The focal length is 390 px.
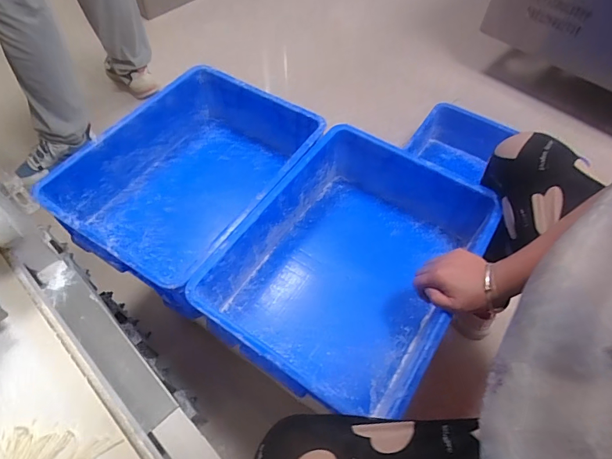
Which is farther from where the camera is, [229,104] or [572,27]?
[572,27]

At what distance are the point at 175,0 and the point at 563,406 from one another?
2033mm

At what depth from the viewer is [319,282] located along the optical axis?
2.314 feet

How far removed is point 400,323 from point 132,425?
0.421 metres

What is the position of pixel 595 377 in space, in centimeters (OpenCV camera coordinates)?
(15.4, 7.9, 21.0)

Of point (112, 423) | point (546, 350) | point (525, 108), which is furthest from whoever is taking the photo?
point (525, 108)

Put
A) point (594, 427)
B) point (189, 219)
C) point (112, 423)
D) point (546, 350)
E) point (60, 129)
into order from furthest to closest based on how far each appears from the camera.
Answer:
point (60, 129), point (189, 219), point (112, 423), point (546, 350), point (594, 427)

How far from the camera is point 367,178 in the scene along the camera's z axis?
792mm

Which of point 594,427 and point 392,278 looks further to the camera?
point 392,278

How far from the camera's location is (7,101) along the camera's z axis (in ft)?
5.243

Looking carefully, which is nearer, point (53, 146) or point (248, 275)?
point (248, 275)

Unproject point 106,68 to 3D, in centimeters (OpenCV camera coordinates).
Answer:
(-67.0, -54.3, 132.8)

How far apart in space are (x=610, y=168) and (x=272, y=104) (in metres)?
1.095

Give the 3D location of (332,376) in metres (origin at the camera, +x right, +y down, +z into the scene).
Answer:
(0.041, 0.229, 0.613)

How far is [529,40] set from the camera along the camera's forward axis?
1.421m

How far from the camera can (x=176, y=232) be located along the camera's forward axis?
0.755 meters

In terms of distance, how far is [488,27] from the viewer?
4.393 feet

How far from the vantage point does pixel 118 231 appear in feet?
2.460

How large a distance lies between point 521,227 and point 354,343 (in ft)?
1.023

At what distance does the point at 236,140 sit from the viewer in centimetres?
88.1

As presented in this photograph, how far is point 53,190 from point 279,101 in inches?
16.99

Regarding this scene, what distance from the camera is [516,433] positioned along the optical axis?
0.651ft

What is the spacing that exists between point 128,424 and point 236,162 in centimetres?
56.1
